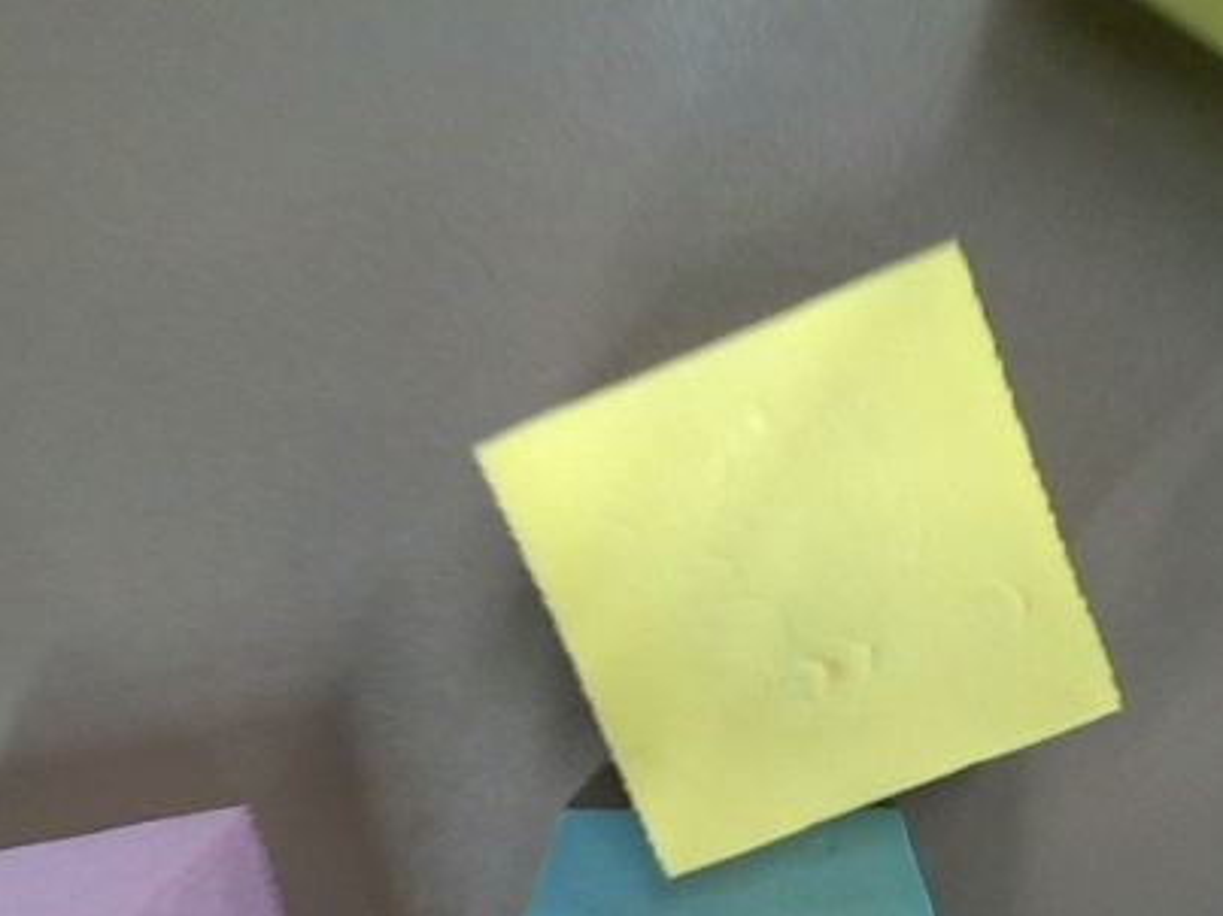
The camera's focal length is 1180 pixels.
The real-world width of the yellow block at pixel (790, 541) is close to 0.06 meters.
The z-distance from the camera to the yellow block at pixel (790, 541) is 0.14 meters.
